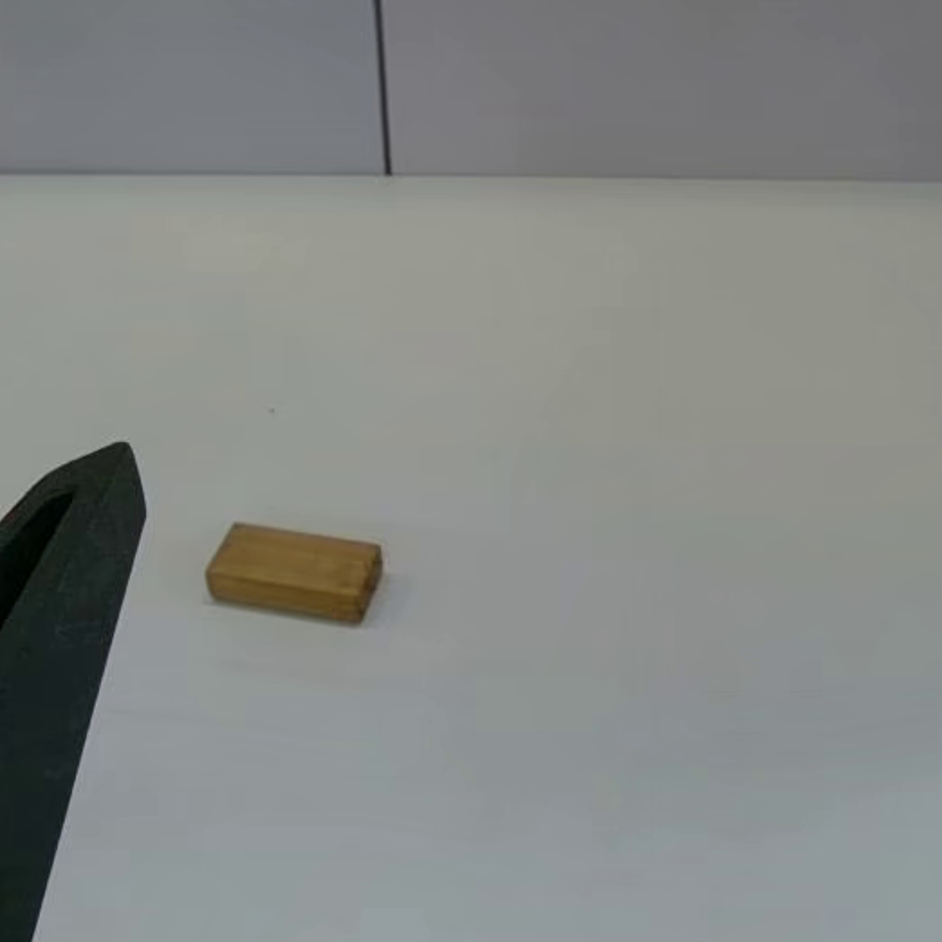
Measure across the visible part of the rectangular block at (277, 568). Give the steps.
Physical size ≈ 6.0 cm
Endpoints: (214, 558), (376, 585)
Size in the image = √((376 - 214)² + (585 - 558)²) = 164 px
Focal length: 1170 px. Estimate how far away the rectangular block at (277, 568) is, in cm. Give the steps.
Depth = focal length · physical size / size in the image = 1170 · 6.0 / 164 = 42.8 cm
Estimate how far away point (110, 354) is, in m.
0.55
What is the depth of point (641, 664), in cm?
39.2
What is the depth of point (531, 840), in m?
0.34
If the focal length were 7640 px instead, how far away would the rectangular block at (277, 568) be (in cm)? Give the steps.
Depth = focal length · physical size / size in the image = 7640 · 6.0 / 164 = 279.5 cm
